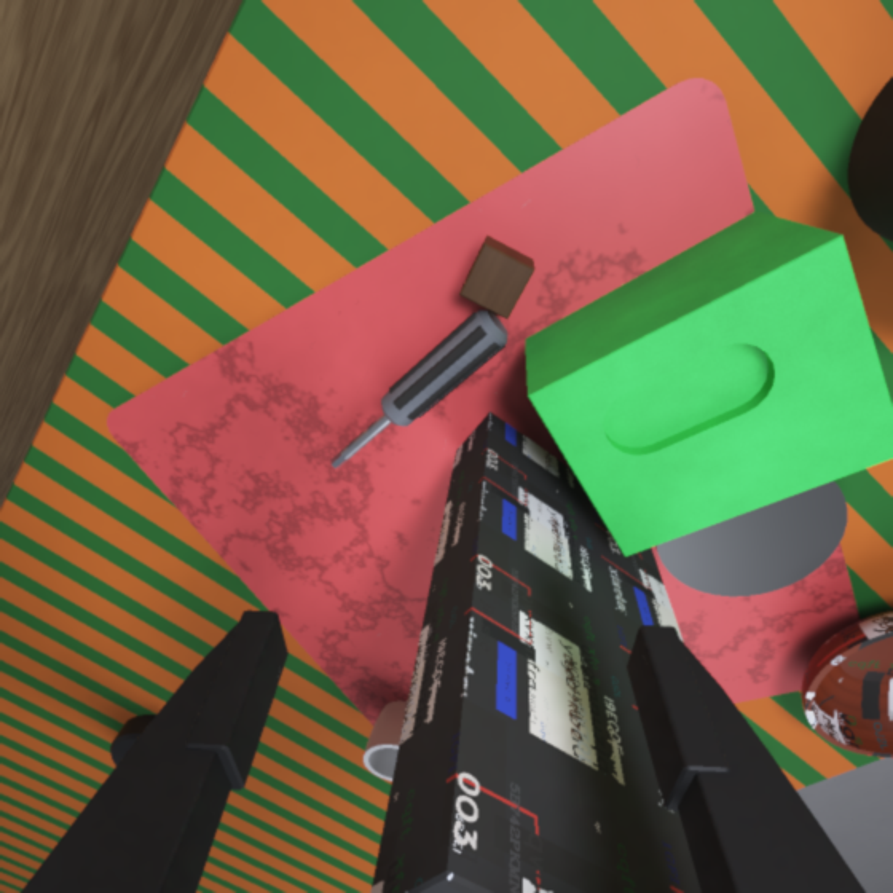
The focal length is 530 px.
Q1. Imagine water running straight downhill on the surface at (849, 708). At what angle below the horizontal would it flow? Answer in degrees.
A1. 40°

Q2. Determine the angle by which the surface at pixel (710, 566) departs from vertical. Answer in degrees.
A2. 90°

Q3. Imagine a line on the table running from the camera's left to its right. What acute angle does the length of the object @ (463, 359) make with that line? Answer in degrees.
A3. 44°

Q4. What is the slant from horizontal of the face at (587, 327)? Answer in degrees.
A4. 90°

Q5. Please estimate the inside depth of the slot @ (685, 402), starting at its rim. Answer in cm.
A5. 0.6 cm

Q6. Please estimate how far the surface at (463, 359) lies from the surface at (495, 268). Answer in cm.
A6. 4.5 cm

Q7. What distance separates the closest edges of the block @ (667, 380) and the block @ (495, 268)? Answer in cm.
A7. 1.9 cm

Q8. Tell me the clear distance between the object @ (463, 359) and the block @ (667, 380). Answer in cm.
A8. 0.9 cm

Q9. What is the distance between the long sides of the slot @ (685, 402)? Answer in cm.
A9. 3.0 cm

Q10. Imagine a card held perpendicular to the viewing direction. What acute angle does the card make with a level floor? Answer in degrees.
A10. 30°

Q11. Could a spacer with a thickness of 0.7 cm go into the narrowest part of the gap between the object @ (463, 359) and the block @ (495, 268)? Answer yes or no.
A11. No

